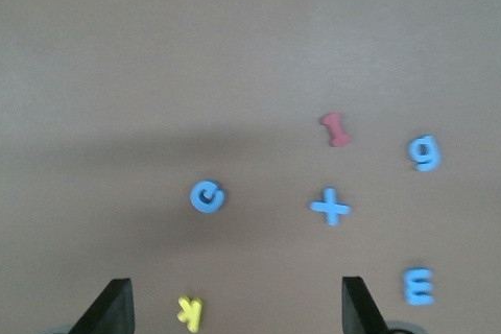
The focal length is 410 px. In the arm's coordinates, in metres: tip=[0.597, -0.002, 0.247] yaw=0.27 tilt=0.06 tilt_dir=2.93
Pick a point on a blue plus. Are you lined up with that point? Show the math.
Blue plus: at (332, 209)
Where the gripper would land: (265, 179)
Error right in the picture ≈ 0.067 m
Error up in the picture ≈ -0.029 m
Picture right, in the arm's axes = (cos(yaw), sin(yaw)) = (cos(0.27), sin(0.27)) = (0.964, 0.267)
Picture up, in the arm's axes = (-sin(yaw), cos(yaw)) = (-0.267, 0.964)
Move = error right × picture right + error up × picture up = 0.067 × (0.964, 0.267) + (-0.029) × (-0.267, 0.964) = (0.072, -0.010) m
Goal = tip + move = (0.597, -0.002) + (0.072, -0.010) = (0.669, -0.012) m
Length of the move = √(0.072² + (-0.010)²) = 0.073 m
Lined up (within 0.02 m)? 0.073 ≥ 0.02, so no
